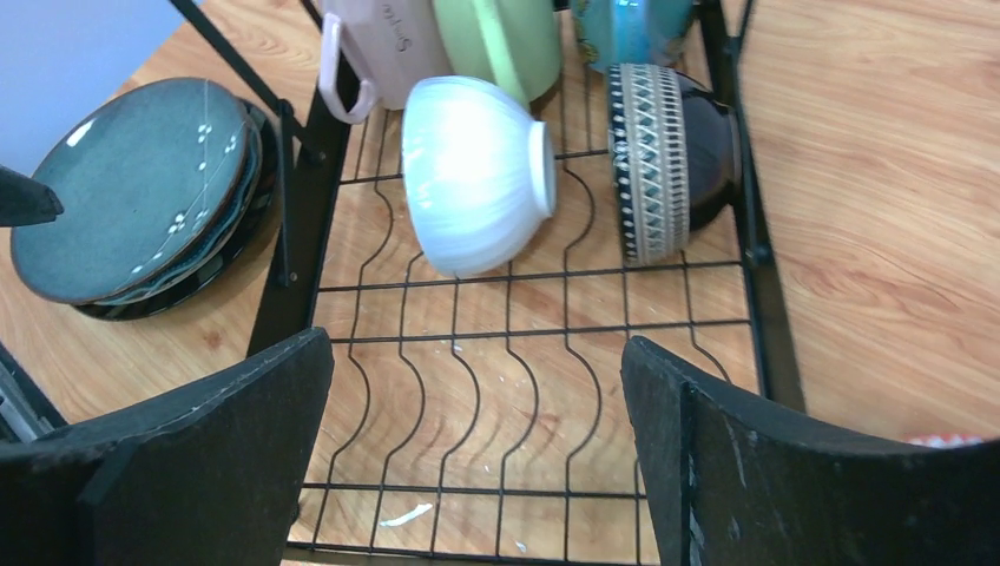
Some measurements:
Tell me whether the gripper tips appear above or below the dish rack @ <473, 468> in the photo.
Above

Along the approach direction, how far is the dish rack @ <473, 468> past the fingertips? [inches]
1.0

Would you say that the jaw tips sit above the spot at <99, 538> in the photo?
Yes

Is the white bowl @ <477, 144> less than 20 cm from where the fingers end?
Yes

